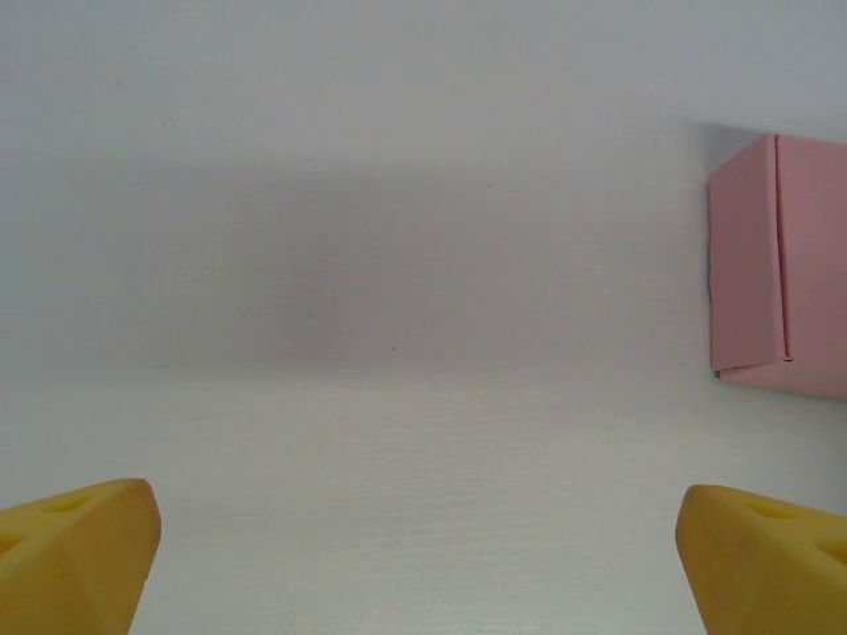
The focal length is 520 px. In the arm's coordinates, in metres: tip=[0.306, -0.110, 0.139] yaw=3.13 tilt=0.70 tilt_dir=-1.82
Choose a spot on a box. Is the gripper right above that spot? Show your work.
Box: pixel (781, 263)
Where the gripper would land: (371, 467)
Gap right in the image ~ 0.162 m
Gap up in the image ~ 0.081 m
Image right, in the arm's axes = (cos(yaw), sin(yaw)) = (cos(3.13), sin(3.13)) = (-1.000, 0.012)
Image up, in the arm's axes = (-sin(yaw), cos(yaw)) = (-0.012, -1.000)
Move = gap right * image right + gap up * image up = 0.162 * (-1.000, 0.012) + 0.081 * (-0.012, -1.000) = (-0.163, -0.079) m
Goal = tip + move = (0.306, -0.110) + (-0.163, -0.079) = (0.143, -0.189) m
Distance to move = sqrt((-0.163)**2 + (-0.079)**2) = 0.181 m
Lined up (within 0.02 m)? 0.181 >= 0.02, so no
